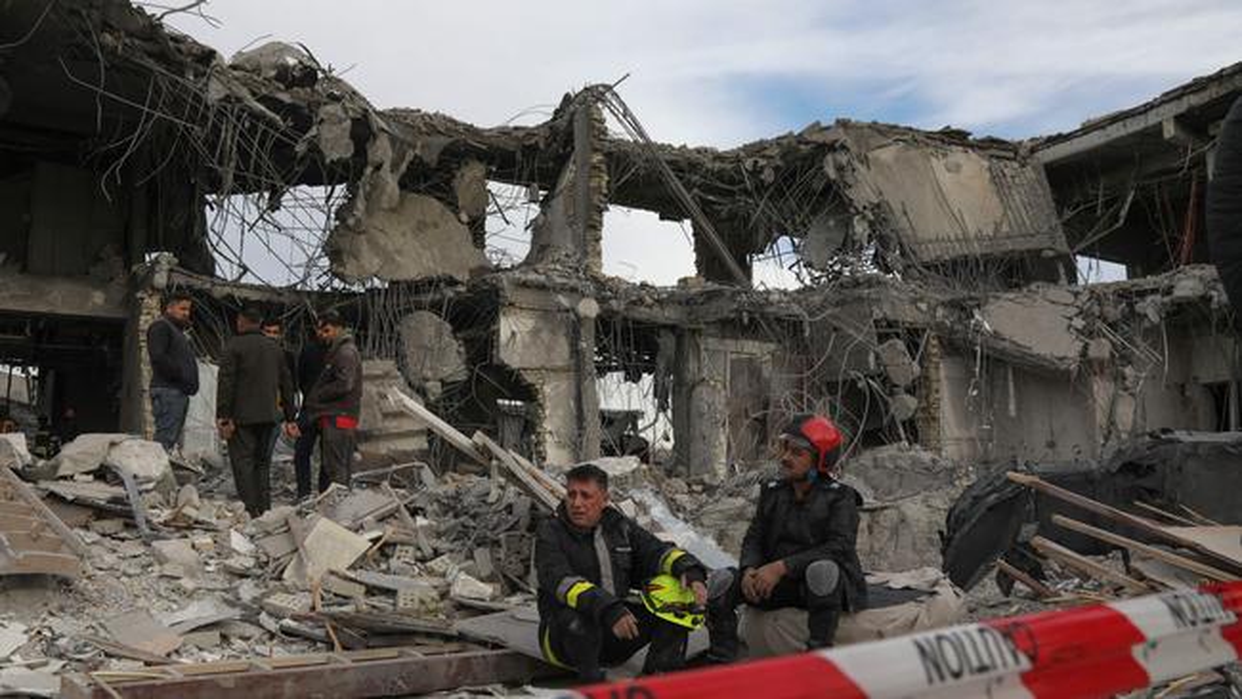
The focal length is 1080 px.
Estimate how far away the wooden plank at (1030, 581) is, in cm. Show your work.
Endpoints: (996, 563), (1055, 596)
Real size ≈ 38.2 cm
Apparent size = √((1055 - 996)² + (596 - 563)²) = 68 px
Distance from the camera = focal length · real size / apparent size = 1080 · 38.2 / 68 = 606.7 cm
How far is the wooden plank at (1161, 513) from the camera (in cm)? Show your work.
Endpoints: (1133, 502), (1198, 525)
Real size ≈ 36.4 cm
Apparent size = √((1198 - 1133)² + (525 - 502)²) = 69 px
Distance from the camera = focal length · real size / apparent size = 1080 · 36.4 / 69 = 569.7 cm
